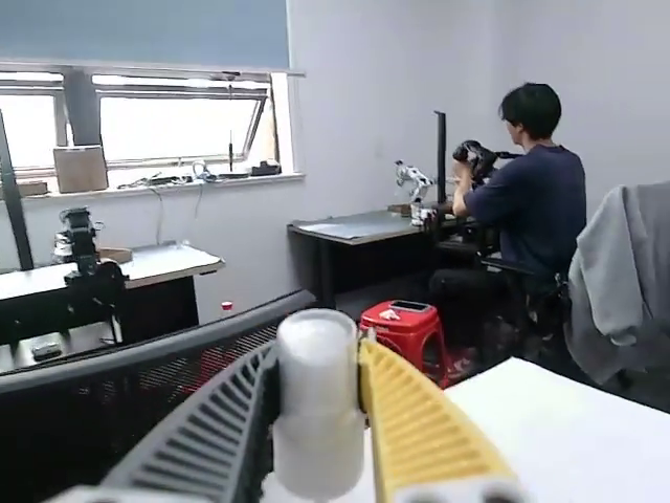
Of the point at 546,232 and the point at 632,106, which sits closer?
the point at 546,232

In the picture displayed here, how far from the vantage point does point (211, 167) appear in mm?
2533

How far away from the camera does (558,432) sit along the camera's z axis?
559 millimetres

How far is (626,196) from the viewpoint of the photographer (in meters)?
1.35

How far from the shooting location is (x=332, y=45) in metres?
2.64

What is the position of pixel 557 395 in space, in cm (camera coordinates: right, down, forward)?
(29.6, 19.5, 63.2)

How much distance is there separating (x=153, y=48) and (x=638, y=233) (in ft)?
6.59

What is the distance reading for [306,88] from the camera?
8.517ft

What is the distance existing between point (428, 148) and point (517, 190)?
1.48 m

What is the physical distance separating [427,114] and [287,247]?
1289mm

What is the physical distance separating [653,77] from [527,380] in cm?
257.7

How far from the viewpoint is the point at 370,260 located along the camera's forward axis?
2674 mm

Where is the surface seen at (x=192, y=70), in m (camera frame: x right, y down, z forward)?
(-0.676, -0.840, 2.228)

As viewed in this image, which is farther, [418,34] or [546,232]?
[418,34]

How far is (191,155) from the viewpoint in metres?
2.48

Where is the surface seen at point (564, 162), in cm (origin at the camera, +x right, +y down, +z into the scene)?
(81.7, -30.8, 169.0)

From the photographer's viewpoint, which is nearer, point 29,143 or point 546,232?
point 546,232

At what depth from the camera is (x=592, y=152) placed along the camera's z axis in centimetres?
283.6

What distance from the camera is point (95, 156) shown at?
212.0cm

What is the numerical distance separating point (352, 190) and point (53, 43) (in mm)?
1619

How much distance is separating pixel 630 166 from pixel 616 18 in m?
0.82

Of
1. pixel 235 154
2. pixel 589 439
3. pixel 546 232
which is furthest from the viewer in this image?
pixel 235 154

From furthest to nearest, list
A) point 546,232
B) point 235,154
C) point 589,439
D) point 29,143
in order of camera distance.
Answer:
point 235,154
point 29,143
point 546,232
point 589,439
